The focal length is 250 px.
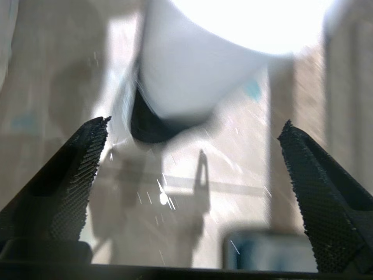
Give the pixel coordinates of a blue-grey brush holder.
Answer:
[262,248]

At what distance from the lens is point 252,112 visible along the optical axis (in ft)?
0.976

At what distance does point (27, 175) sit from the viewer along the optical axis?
23.6cm

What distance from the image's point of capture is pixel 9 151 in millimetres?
234

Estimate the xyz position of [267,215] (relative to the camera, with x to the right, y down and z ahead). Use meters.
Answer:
(0.092, 0.085, 0.287)

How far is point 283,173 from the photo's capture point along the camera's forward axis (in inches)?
11.89

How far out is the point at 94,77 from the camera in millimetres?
269

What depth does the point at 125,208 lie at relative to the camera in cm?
25.5

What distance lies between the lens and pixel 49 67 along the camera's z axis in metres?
0.256

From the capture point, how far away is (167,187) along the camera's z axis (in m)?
0.269

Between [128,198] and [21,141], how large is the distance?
12.2cm

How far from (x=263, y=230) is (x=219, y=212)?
0.191 feet

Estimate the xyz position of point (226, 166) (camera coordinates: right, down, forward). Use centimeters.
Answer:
(4.3, 2.9, 28.1)

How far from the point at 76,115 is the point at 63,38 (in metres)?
0.088

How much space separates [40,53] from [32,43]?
1.3 cm
